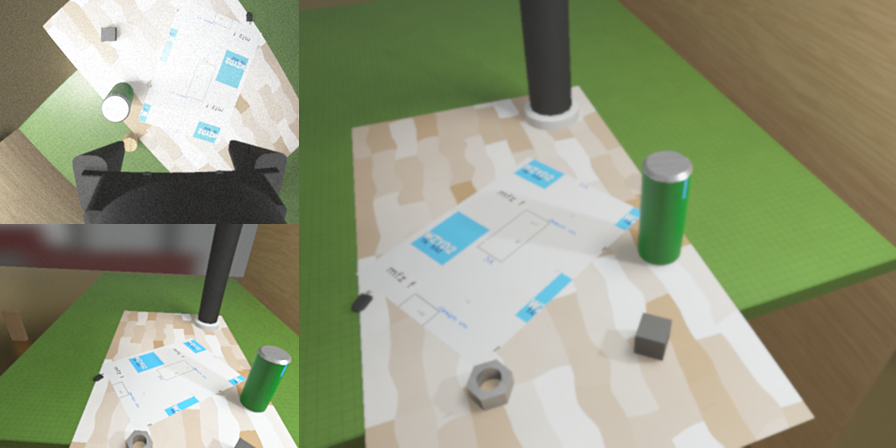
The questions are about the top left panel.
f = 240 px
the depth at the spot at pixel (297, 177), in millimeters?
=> Approximately 636mm.
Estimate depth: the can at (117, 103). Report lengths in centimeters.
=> Roughly 42cm.
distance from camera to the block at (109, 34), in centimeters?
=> It's 48cm away.
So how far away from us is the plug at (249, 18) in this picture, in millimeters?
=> 498mm from the camera.
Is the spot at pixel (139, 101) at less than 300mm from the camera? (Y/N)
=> N
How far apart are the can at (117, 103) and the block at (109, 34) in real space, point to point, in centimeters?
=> Best guess: 16cm.
